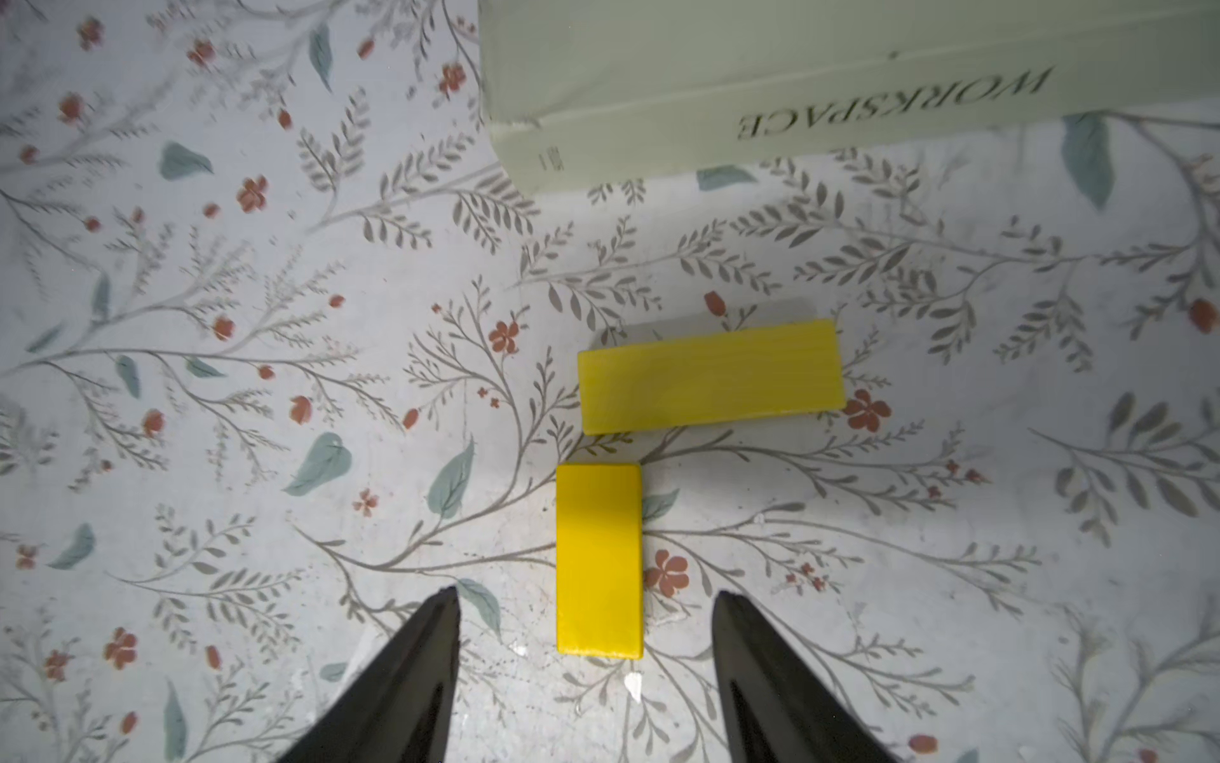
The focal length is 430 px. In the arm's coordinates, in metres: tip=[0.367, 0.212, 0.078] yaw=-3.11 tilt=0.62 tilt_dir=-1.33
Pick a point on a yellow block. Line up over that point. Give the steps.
Yellow block: at (599, 491)
Where the gripper would land: (617, 556)
Gap right in the image ≈ -0.005 m
Gap up in the image ≈ 0.021 m
Image right, in the arm's axes = (cos(yaw), sin(yaw)) = (cos(-3.11), sin(-3.11)) = (-1.000, -0.032)
Image up, in the arm's axes = (-sin(yaw), cos(yaw)) = (0.032, -1.000)
Move = gap right * image right + gap up * image up = -0.005 * (-1.000, -0.032) + 0.021 * (0.032, -1.000) = (0.006, -0.021) m
Target = tip + move = (0.367, 0.212) + (0.006, -0.021) = (0.373, 0.191) m
Distance to move = sqrt(0.006^2 + (-0.021)^2) = 0.022 m
Already lined up (within 0.02 m)? 0.022 >= 0.02, so no
